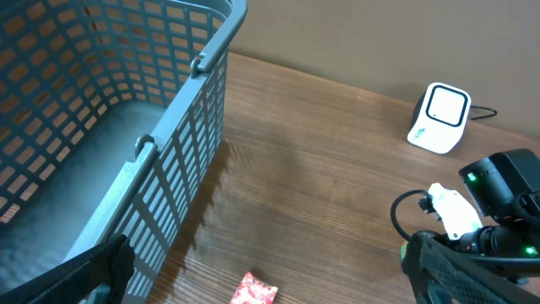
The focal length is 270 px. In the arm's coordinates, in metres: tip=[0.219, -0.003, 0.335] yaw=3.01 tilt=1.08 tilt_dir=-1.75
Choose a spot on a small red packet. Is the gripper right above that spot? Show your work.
Small red packet: at (255, 290)
Where the gripper would land: below the picture
Gap right in the picture ≈ 0.009 m
Gap up in the picture ≈ 0.038 m
Picture right, in the arm's axes = (cos(yaw), sin(yaw)) = (cos(3.01), sin(3.01)) = (-0.991, 0.131)
Picture up, in the arm's axes = (-sin(yaw), cos(yaw)) = (-0.131, -0.991)
Move = gap right · picture right + gap up · picture up = 0.009 · (-0.991, 0.131) + 0.038 · (-0.131, -0.991) = (-0.014, -0.036) m
Goal = tip + move = (0.219, -0.003) + (-0.014, -0.036) = (0.205, -0.039) m
Length of the move = √((-0.014)² + (-0.036)²) = 0.039 m
Lined up (within 0.02 m)? 0.039 ≥ 0.02, so no
